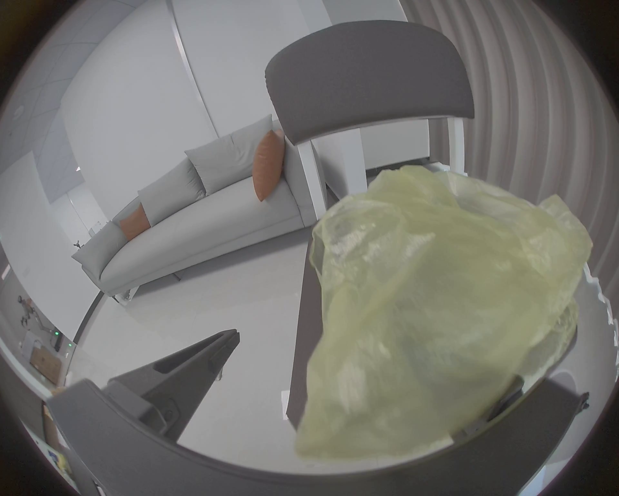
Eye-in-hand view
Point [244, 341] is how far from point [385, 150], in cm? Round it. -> 191 centimeters
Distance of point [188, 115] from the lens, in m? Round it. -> 1.07 meters
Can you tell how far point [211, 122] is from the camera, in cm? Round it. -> 116 centimeters
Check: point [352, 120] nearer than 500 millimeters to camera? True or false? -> true
